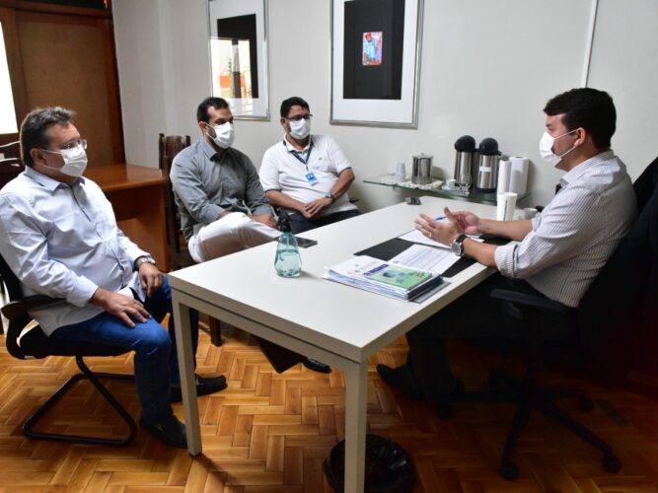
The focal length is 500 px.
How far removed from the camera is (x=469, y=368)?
257 cm

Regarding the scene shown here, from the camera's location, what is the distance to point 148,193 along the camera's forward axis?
11.7 ft

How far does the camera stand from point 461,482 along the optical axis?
5.89ft

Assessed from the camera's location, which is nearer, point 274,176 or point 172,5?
point 274,176

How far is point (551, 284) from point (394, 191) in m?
1.77

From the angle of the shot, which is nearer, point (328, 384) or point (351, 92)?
point (328, 384)

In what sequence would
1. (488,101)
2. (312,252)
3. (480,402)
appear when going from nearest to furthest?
1. (312,252)
2. (480,402)
3. (488,101)

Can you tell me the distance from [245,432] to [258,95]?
106 inches

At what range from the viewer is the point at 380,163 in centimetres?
337

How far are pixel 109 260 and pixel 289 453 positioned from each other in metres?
1.02

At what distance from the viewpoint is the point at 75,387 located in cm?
232

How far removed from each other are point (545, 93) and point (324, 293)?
1863 mm

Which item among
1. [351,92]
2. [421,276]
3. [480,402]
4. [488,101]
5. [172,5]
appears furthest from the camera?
[172,5]

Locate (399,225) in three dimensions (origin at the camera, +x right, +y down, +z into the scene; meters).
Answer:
(0.31, -0.09, 2.26)

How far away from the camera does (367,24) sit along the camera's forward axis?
3176 millimetres

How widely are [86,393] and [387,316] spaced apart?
1.64 m

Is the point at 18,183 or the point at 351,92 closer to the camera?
the point at 18,183

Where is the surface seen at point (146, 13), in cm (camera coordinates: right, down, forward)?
(-161, -206, 441)

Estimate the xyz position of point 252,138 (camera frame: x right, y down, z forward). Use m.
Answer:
(-0.62, -0.87, 4.07)

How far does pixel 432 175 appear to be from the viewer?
124 inches

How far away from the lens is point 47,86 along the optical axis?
4738 millimetres

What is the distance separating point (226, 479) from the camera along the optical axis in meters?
1.78

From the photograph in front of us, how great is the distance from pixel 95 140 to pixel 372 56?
3261 mm
